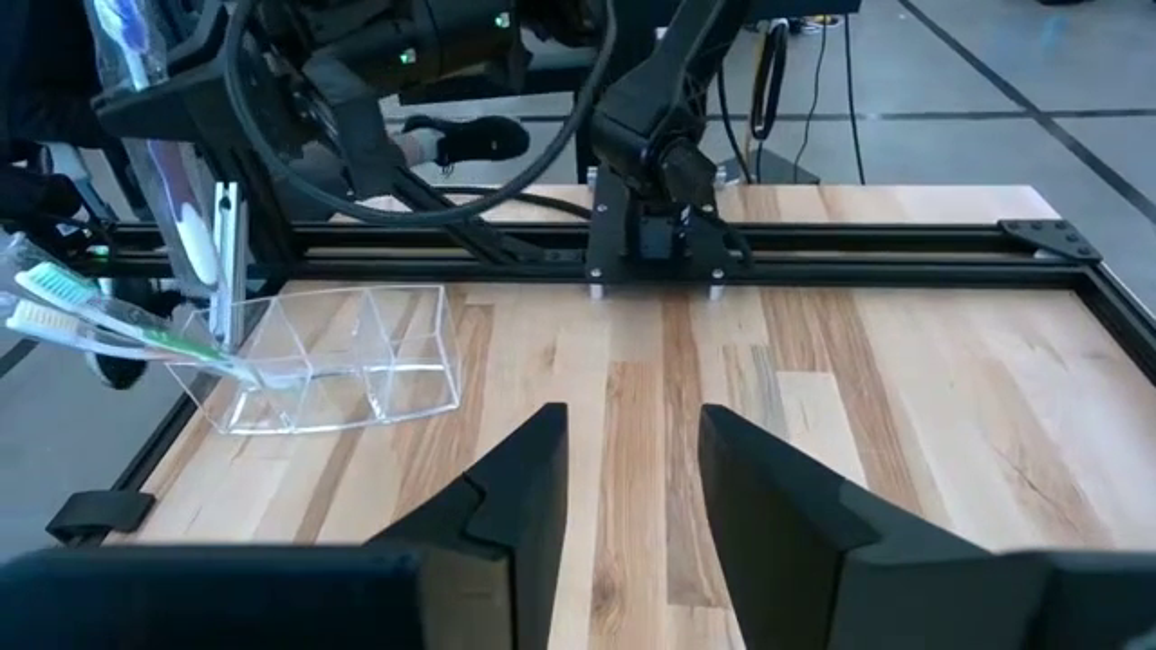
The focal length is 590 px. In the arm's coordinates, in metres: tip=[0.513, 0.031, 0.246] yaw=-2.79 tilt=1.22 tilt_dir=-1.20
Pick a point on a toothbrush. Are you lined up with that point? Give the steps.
Toothbrush: pixel (130, 38)
Where the gripper would land if it went straight down: below the image
Gap right in the image ≈ -0.224 m
Gap up in the image ≈ 0.229 m
Image right, in the arm's axes = (cos(yaw), sin(yaw)) = (cos(-2.79), sin(-2.79)) = (-0.939, -0.344)
Image up, in the arm's axes = (-sin(yaw), cos(yaw)) = (0.344, -0.939)
Move = gap right × image right + gap up × image up = -0.224 × (-0.939, -0.344) + 0.229 × (0.344, -0.939) = (0.289, -0.138) m
New position = tip + move = (0.513, 0.031) + (0.289, -0.138) = (0.802, -0.107) m
Distance to move = √(0.289² + (-0.138)²) = 0.320 m
Lined up (within 0.02 m)? 0.320 ≥ 0.02, so no
